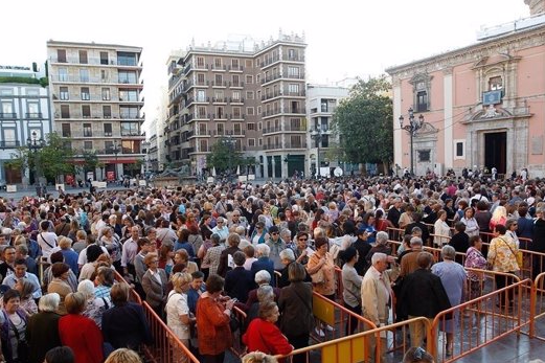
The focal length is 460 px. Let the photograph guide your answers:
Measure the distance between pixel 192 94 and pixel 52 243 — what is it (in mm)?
59227

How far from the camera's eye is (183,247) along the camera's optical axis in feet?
27.1

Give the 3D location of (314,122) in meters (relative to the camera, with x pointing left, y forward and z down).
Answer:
(-5.87, 64.34, -8.18)

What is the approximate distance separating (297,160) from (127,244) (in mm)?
56677

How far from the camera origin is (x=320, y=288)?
21.7 ft

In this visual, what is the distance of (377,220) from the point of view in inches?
402

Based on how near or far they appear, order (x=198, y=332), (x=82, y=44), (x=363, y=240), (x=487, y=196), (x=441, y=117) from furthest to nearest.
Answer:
1. (x=82, y=44)
2. (x=441, y=117)
3. (x=487, y=196)
4. (x=363, y=240)
5. (x=198, y=332)

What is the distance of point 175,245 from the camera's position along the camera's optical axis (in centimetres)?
867

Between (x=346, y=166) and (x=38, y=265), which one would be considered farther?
(x=346, y=166)

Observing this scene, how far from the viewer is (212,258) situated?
7.65 meters

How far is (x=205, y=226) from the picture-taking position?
33.4 ft

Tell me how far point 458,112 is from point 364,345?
34.5 metres

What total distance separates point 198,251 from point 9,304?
3752mm

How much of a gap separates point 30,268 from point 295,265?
14.9 feet

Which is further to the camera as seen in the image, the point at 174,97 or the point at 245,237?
the point at 174,97

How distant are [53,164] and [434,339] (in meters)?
44.5

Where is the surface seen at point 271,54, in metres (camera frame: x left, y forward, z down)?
(0.15, 64.47, -17.62)

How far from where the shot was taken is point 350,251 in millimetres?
6185

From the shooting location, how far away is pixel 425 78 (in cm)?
3840

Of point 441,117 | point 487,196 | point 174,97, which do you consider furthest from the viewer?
point 174,97

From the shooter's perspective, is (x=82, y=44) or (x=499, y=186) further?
(x=82, y=44)

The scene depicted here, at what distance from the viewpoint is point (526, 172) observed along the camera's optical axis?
29.0 meters

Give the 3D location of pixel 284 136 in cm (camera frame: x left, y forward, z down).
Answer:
(-159, 6346, -620)
